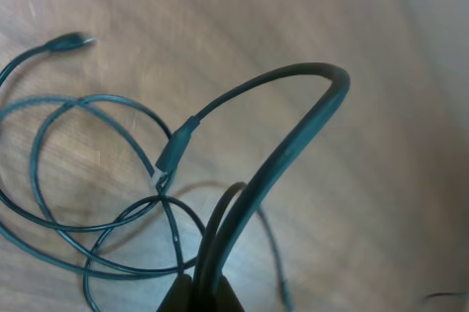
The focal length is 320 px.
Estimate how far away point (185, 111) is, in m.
0.251
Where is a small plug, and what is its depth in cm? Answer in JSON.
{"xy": [71, 40], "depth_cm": 19.8}
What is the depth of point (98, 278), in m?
0.223
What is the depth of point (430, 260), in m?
0.576
